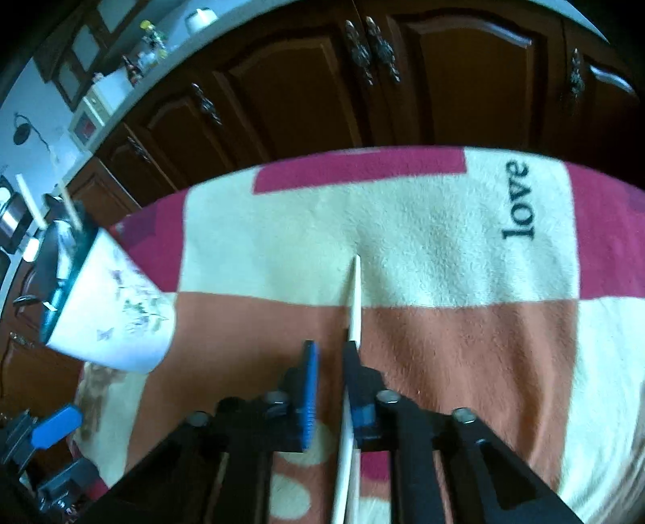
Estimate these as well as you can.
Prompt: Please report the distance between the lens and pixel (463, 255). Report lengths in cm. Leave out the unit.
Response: 12.9

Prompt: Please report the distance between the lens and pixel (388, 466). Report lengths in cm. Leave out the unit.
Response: 10.5

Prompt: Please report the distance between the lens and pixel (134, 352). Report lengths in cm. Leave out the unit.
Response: 16.2

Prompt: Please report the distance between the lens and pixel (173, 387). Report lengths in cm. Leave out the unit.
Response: 17.1

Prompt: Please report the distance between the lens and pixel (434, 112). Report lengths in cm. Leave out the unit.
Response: 37.3

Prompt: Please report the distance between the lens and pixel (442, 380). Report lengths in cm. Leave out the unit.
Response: 11.7

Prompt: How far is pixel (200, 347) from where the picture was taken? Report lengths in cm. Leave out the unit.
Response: 18.3

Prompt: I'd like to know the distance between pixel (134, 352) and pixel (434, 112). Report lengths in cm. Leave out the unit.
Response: 59.4

